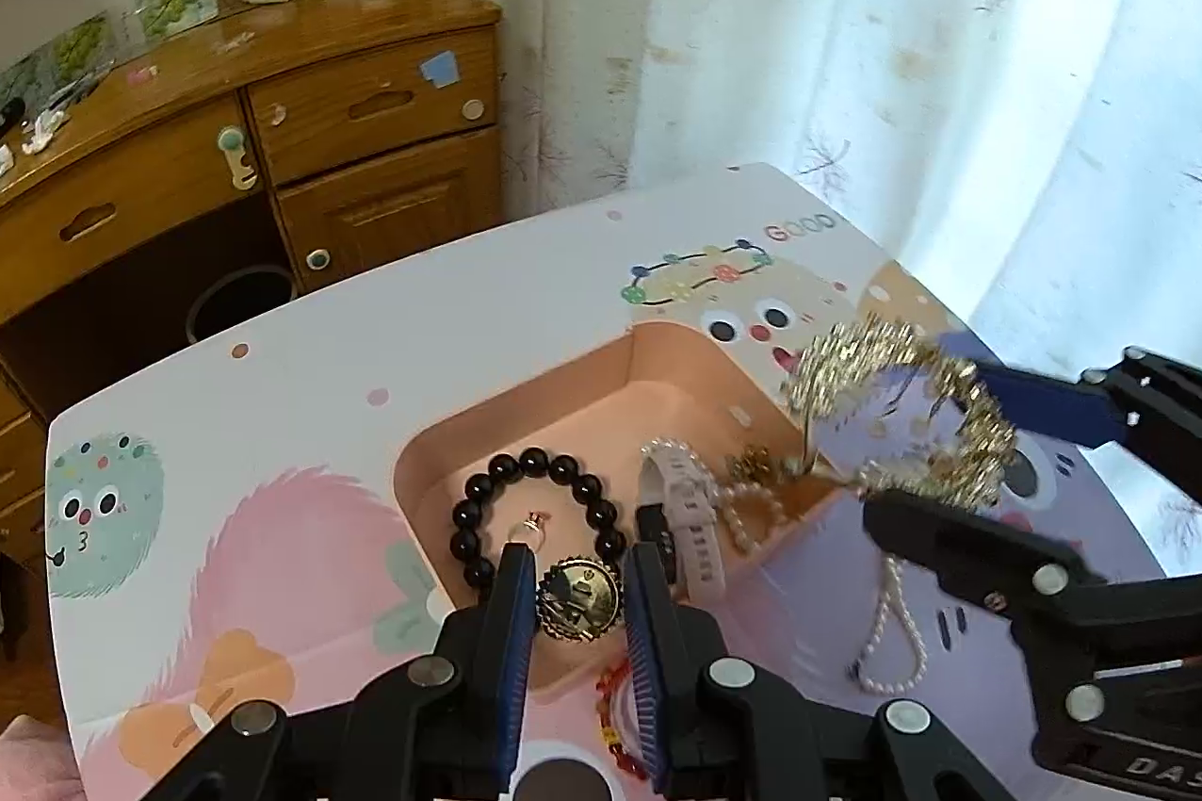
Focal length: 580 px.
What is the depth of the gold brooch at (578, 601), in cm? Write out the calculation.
Real size ≈ 1.9 cm
Opposite edges: (578, 557), (578, 641)
Size in pixels = 641 - 557 = 84 px
Distance from the camera = focal length · real size / size in pixels = 580 · 1.9 / 84 = 13.1 cm
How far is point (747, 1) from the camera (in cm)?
40.2
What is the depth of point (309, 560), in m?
0.263
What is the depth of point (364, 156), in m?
0.692
